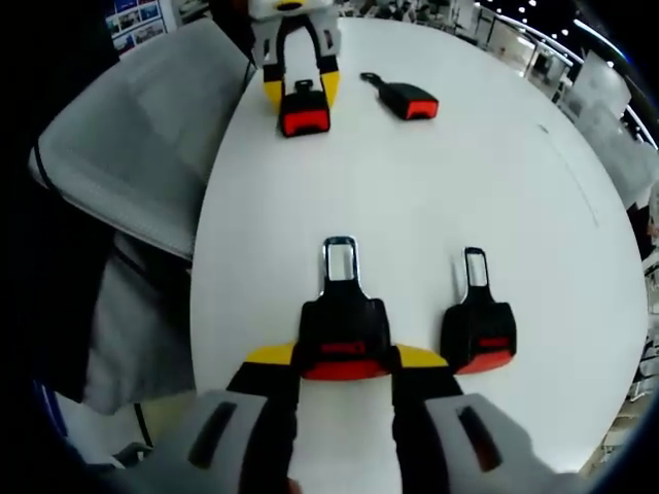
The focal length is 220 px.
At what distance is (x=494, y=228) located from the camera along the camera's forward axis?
15.5cm

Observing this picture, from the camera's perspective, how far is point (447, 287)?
137 mm

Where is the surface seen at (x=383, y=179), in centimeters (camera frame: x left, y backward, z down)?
(-4.0, -17.3, -6.1)

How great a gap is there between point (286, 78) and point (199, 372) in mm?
406

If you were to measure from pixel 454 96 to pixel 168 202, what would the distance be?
16.58 inches

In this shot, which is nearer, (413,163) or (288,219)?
(288,219)

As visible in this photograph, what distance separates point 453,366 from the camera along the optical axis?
103 millimetres

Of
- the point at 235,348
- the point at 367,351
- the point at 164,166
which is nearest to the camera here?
the point at 367,351

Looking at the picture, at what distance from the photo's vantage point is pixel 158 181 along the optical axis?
5.48 inches

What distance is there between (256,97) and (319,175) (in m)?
0.207

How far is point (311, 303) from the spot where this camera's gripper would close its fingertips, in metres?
0.037

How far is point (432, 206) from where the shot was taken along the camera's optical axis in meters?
0.163

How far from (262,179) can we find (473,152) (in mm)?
226

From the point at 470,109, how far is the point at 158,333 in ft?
1.644

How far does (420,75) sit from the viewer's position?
283 mm

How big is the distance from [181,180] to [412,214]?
219 mm

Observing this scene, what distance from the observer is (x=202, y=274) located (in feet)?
0.477

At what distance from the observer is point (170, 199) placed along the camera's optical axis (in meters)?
0.151

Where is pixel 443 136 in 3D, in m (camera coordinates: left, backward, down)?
(-0.121, -0.201, -0.132)

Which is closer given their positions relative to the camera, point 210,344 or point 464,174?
point 210,344

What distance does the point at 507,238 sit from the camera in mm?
151

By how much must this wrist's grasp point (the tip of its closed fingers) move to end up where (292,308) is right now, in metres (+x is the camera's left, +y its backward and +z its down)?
(0.032, -0.010, -0.026)

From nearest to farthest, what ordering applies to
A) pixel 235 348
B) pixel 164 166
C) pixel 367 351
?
1. pixel 367 351
2. pixel 235 348
3. pixel 164 166

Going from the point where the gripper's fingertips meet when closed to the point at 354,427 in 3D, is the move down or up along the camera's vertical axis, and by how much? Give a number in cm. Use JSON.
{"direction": "down", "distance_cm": 4.9}

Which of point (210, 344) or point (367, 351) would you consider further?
point (210, 344)

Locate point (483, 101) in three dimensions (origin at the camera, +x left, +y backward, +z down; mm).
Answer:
(-272, -259, -279)

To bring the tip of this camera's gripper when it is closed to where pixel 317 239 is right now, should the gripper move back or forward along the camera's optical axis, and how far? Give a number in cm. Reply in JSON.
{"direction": "forward", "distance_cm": 2.8}
